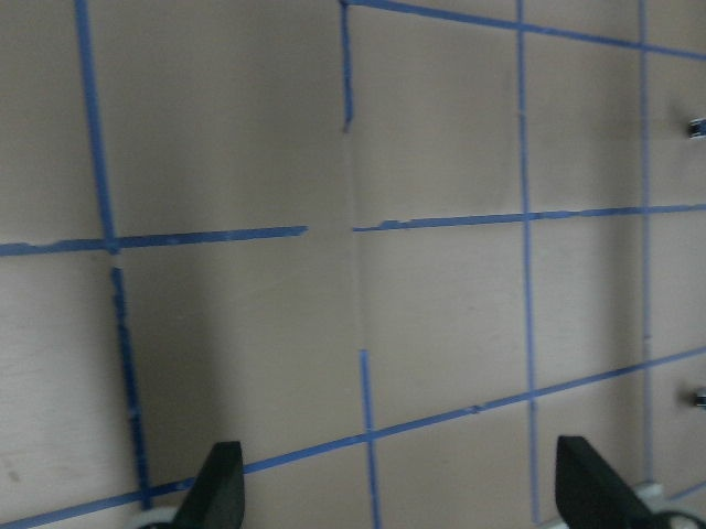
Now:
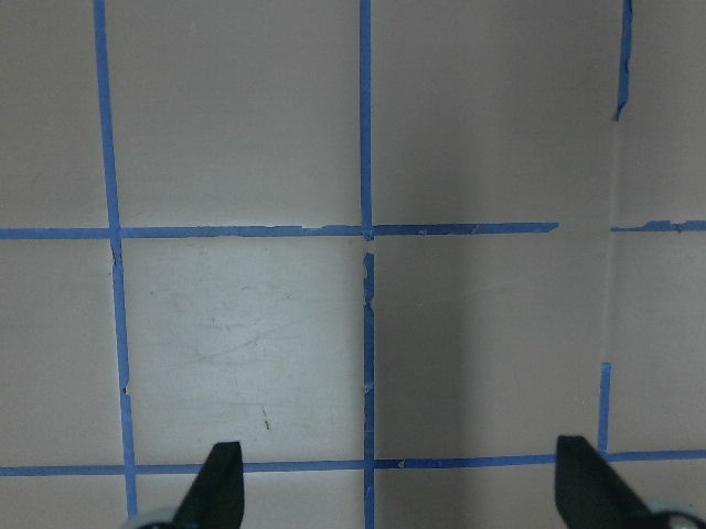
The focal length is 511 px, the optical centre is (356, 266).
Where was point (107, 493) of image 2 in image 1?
out of view
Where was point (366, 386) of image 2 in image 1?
[130, 412]
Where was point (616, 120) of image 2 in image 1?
[345, 132]
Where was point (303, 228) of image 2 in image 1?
[31, 246]
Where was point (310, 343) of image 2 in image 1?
[55, 375]
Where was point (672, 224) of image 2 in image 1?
[401, 222]
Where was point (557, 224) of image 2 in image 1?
[306, 227]
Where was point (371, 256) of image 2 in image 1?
[118, 271]
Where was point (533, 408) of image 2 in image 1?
[303, 402]
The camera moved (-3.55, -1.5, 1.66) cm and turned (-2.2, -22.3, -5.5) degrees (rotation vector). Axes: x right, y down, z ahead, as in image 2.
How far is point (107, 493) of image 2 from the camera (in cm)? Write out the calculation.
Match in image 1: out of view, so can't triangulate
Estimated depth: about 51.9 cm
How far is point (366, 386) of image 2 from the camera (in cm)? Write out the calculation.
Match in image 1: (130, 412)
Lens distortion: small
Corrected for the turn = (130, 412) rotated by (2.2, 22.3, 5.5) degrees = (332, 368)
Shift in x = 332 - 366 = -34 px
Pixels from centre = 332 - 356 = -24 px
Depth = (focal length * move right - pixels from centre * move ahead) / shift = (511 * (-3.55) - (-24) * 1.66) / (-34) = (-1814.05 - (-39.84)) / (-34) = -1774.21 / (-34) = 52.2 cm
